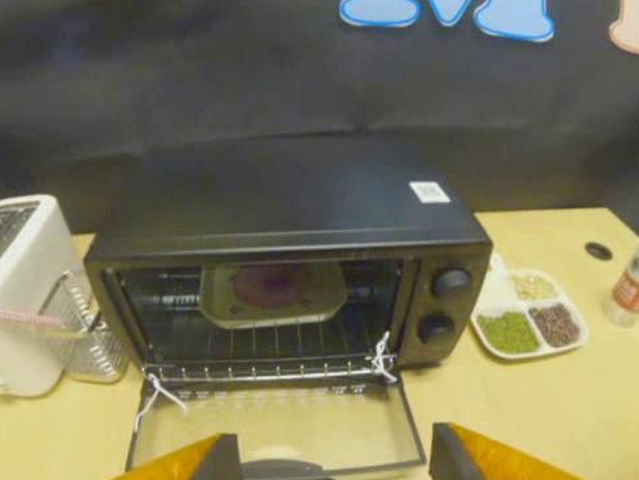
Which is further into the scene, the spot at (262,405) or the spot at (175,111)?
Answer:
The spot at (175,111)
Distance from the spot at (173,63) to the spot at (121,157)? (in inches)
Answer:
Approx. 7.0 in
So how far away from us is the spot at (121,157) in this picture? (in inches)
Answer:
Approx. 22.6 in
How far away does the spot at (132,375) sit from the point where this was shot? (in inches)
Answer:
Approx. 17.2 in
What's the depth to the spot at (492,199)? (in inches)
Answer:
Approx. 28.1 in
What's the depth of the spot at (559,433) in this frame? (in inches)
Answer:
Approx. 14.0 in
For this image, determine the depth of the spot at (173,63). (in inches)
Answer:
Approx. 19.9 in
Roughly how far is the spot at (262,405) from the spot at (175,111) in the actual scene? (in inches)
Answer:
Approx. 17.7 in
